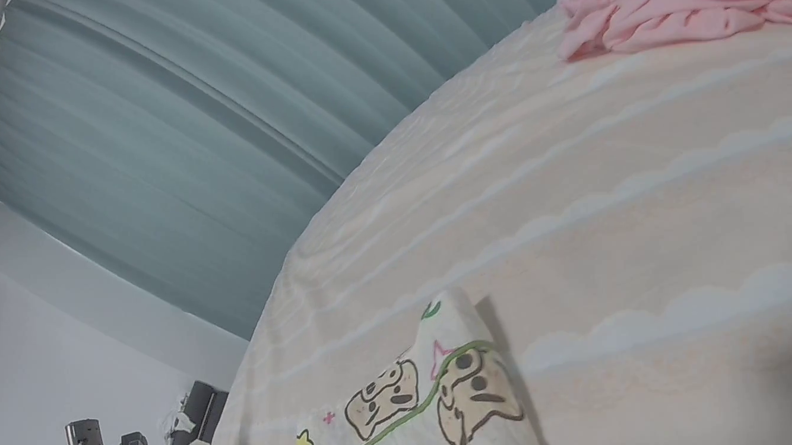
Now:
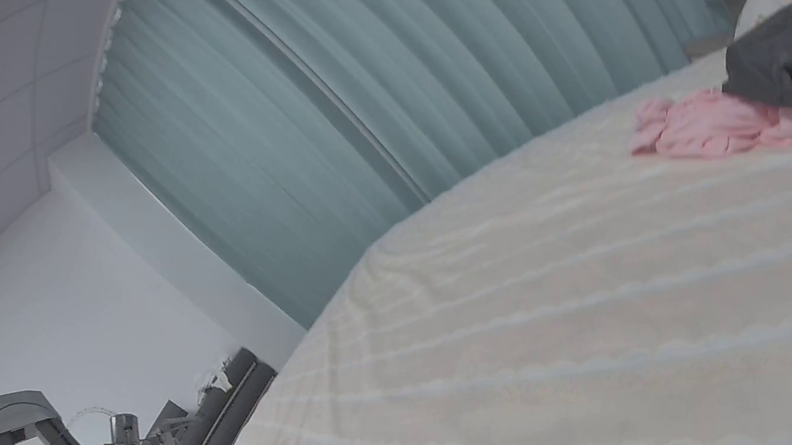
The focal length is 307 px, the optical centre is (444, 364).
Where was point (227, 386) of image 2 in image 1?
[190, 426]
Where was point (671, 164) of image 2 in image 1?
[637, 58]
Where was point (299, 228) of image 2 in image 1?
[217, 242]
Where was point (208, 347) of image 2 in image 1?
[162, 390]
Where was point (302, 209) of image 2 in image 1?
[215, 222]
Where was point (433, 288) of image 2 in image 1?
[326, 311]
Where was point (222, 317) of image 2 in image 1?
[167, 355]
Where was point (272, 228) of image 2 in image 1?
[191, 249]
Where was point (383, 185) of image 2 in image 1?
[292, 174]
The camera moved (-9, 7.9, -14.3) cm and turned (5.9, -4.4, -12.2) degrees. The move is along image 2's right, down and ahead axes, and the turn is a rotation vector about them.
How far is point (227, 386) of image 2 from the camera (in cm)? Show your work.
Same point in image 1: (190, 426)
Lens distortion: too large to triangulate
Depth ≈ 193.0 cm
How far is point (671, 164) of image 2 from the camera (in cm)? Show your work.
Same point in image 1: (637, 58)
Lens distortion: too large to triangulate
Depth ≈ 30.3 cm
